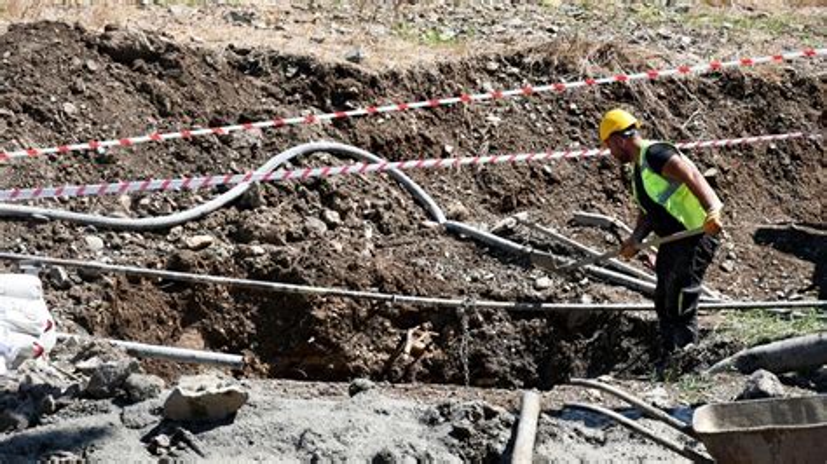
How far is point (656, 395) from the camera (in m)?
8.812
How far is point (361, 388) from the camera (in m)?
8.266
